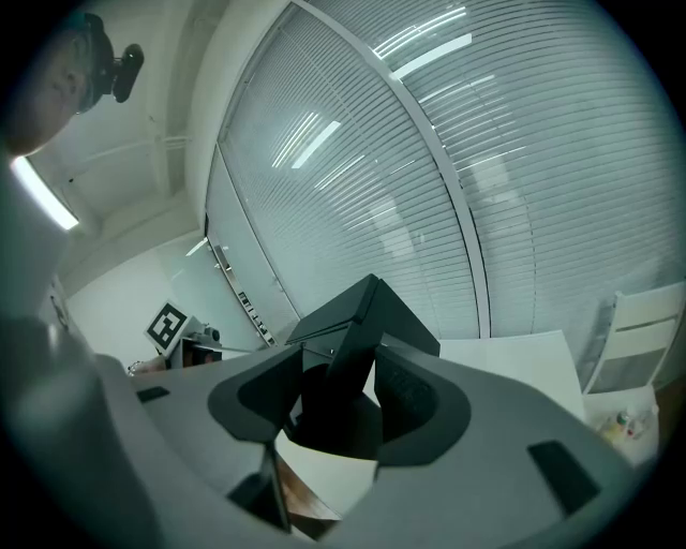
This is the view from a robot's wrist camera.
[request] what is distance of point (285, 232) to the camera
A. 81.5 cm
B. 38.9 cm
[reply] A
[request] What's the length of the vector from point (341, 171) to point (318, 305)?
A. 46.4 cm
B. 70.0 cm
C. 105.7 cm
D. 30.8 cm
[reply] B
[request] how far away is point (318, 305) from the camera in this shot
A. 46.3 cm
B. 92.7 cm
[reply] B
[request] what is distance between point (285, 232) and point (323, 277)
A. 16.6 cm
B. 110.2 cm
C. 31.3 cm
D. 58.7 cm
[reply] C
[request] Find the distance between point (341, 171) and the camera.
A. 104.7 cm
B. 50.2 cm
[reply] B
